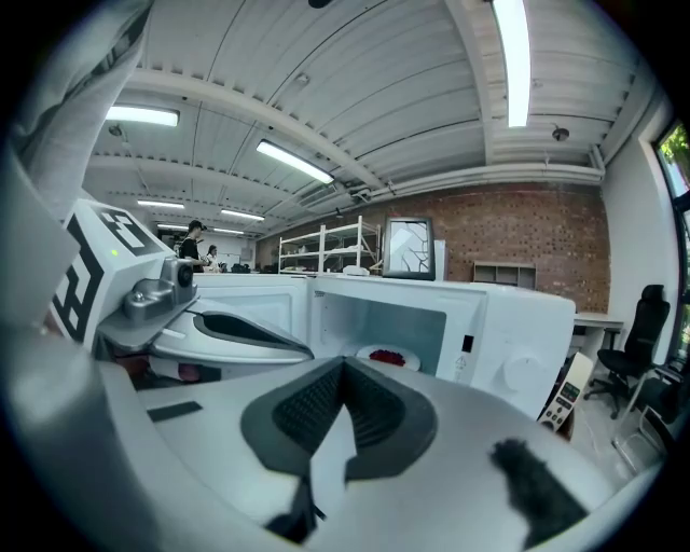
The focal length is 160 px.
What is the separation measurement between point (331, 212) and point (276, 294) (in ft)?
13.209

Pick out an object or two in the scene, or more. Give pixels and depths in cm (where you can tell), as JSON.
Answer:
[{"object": "plate", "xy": [388, 356], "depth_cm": 37.4}, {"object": "remote", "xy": [565, 404]}]

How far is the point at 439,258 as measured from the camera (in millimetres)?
1849

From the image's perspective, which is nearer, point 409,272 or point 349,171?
point 409,272

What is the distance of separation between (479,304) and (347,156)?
9.084 feet

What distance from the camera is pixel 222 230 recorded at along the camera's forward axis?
171.23 inches

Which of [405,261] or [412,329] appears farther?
[412,329]

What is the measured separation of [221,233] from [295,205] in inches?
115.34

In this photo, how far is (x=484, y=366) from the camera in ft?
0.415

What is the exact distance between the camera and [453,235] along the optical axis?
2.237m

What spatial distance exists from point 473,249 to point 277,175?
3638 mm

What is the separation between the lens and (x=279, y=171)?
8.600 feet

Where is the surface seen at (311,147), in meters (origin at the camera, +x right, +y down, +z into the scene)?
(-0.454, -1.746, 1.815)

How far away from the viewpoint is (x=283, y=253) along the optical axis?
4.824 meters

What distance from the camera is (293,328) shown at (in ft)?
1.163

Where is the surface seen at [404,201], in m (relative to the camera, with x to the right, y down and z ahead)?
(1.108, -1.426, 2.766)

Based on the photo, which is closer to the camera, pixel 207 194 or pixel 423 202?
pixel 423 202

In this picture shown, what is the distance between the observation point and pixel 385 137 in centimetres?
174.7
